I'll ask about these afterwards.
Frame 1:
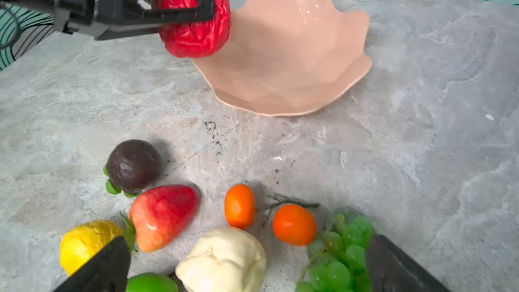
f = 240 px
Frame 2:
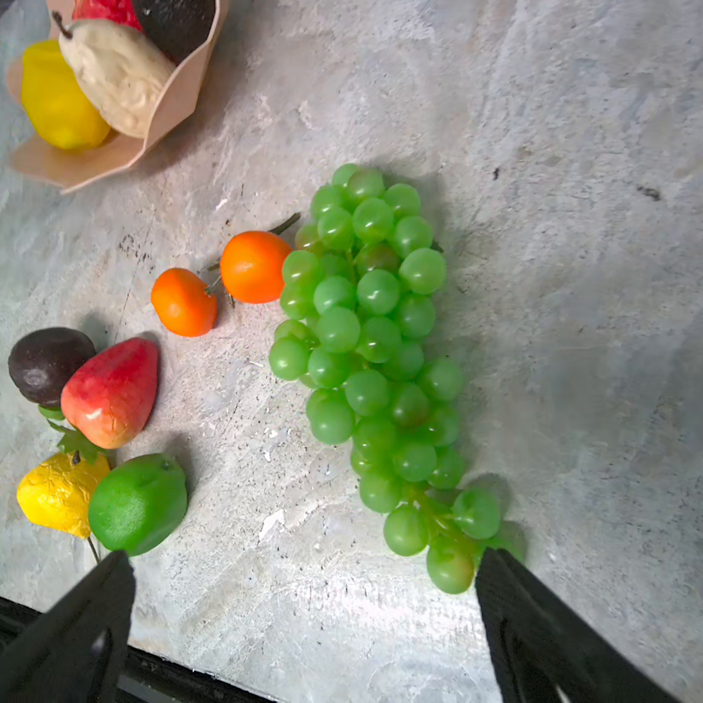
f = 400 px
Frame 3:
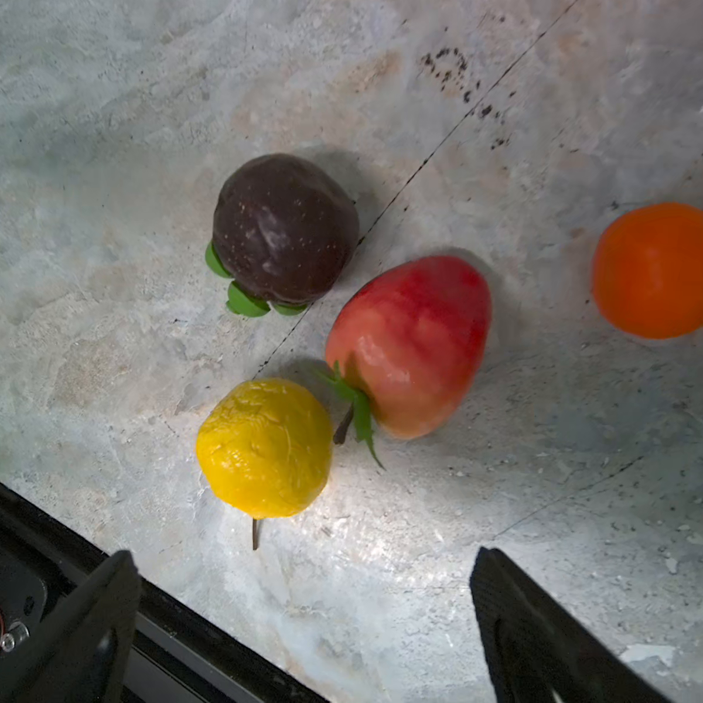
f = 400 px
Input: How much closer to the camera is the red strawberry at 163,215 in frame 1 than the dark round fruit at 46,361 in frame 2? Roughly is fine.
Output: 4 cm
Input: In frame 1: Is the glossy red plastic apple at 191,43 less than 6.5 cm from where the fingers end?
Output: no
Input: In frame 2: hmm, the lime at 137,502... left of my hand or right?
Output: left
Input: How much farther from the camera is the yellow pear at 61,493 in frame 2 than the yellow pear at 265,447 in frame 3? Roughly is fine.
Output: 12 cm
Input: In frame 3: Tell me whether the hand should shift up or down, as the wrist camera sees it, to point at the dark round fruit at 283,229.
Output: up
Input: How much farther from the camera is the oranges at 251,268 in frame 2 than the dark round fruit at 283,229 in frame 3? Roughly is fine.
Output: 7 cm
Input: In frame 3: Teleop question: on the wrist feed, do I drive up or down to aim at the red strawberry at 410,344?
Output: up
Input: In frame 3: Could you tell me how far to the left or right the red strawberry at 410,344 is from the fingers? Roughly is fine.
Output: right: 4 cm
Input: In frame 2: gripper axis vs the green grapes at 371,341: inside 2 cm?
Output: no
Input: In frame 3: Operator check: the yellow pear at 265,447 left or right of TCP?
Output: left
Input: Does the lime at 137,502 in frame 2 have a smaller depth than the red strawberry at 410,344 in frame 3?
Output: no
